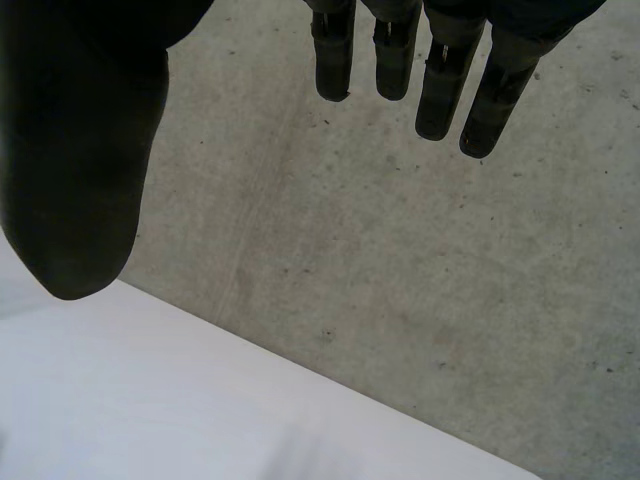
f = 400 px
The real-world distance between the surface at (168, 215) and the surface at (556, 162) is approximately 26.8 inches.
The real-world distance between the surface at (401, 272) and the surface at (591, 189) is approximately 12.3 inches.
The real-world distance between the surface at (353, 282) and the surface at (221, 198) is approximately 11.4 inches.
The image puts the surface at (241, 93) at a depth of 28.0 inches.
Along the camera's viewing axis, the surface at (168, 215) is 30.0 inches out.
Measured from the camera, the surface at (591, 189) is 23.3 inches away.
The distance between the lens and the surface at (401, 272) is 26.4 inches.
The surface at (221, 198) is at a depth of 28.9 inches.
